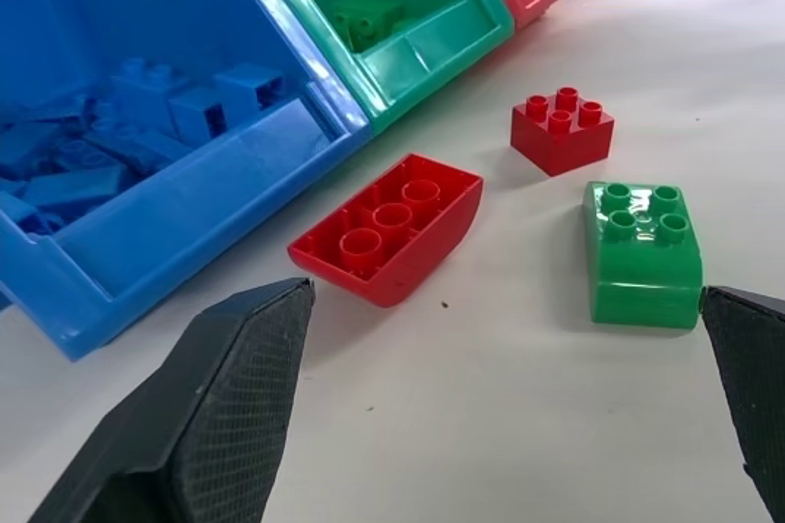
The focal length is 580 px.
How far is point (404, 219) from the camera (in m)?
0.19
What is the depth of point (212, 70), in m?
0.22
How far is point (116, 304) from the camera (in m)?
0.14
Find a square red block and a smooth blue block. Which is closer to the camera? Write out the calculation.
Square red block: at (563, 132), depth ~ 23.0 cm
Smooth blue block: at (252, 88), depth ~ 19.2 cm
Comparison: 19.2 < 23.0
Answer: smooth blue block
